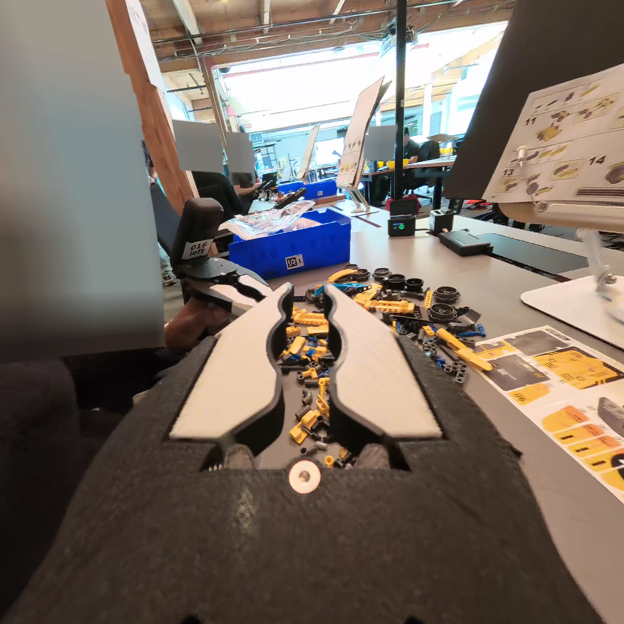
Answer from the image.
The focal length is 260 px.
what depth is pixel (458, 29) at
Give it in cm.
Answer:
488.1 cm
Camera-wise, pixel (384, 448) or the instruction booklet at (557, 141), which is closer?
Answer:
Pixel (384, 448)
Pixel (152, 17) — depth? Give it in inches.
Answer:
164.4 in
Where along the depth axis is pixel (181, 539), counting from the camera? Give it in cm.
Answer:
4.4 cm
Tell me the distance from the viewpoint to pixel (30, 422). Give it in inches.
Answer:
8.8 in
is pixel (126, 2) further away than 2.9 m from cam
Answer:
No
